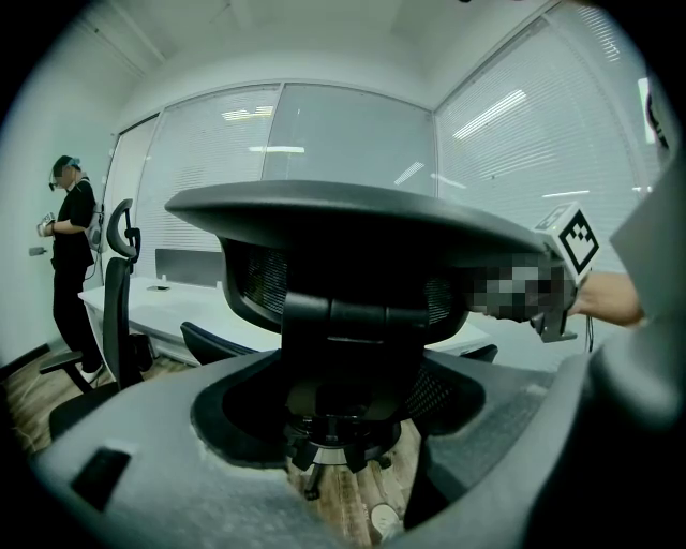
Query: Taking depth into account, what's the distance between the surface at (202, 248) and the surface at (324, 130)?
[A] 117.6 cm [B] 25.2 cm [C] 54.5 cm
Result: A
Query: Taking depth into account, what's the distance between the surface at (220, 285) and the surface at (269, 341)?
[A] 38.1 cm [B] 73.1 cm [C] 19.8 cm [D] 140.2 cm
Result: B
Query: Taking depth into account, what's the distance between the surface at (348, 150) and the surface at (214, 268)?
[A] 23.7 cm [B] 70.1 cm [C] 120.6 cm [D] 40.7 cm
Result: C
